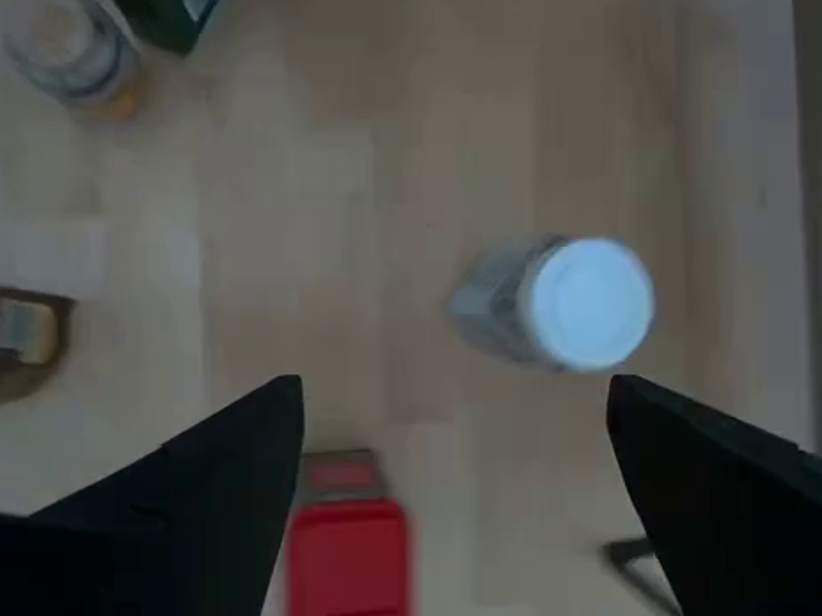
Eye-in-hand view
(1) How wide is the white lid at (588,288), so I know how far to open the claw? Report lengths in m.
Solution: Just about 0.047 m.
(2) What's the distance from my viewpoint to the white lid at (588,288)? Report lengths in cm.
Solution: The depth is 20.0 cm.
